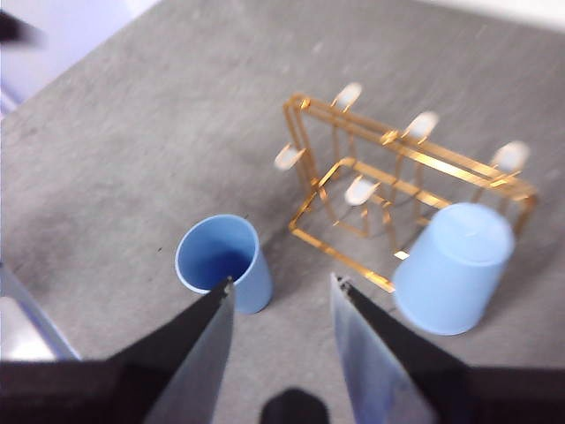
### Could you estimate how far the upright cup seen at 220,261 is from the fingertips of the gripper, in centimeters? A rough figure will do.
32 cm

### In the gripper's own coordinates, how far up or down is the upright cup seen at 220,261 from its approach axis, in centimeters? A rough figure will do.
down: 14 cm

